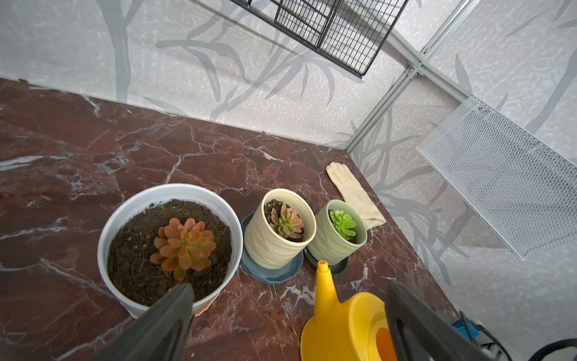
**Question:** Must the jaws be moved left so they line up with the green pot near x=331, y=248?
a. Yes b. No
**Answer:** b. No

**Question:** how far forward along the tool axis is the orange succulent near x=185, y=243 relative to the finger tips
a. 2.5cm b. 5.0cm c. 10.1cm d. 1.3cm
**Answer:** c. 10.1cm

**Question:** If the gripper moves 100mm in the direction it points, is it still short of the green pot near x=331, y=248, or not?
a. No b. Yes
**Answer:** b. Yes

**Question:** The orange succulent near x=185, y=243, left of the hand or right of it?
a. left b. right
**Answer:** a. left

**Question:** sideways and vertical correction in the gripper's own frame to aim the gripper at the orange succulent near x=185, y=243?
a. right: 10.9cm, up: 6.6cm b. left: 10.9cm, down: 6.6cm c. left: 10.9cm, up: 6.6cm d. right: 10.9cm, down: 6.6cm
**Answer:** b. left: 10.9cm, down: 6.6cm

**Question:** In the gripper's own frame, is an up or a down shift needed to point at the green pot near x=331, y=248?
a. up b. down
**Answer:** b. down

